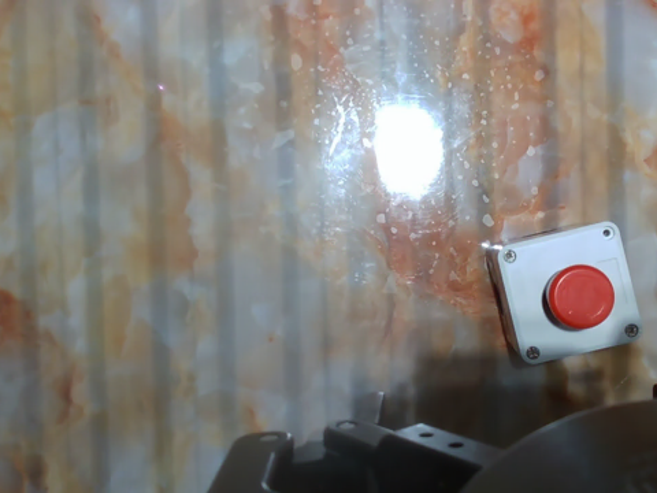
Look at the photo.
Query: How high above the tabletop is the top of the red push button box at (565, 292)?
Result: 3.7in.
